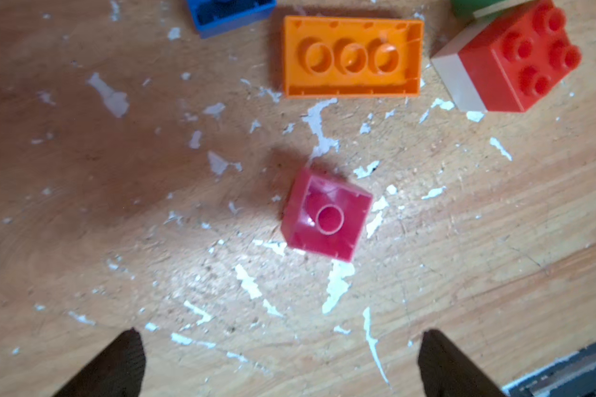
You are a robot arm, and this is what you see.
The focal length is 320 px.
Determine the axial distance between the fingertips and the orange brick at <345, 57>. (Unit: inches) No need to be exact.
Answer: 3 in
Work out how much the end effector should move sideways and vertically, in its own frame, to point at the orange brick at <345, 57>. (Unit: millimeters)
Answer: right: 30 mm, up: 64 mm
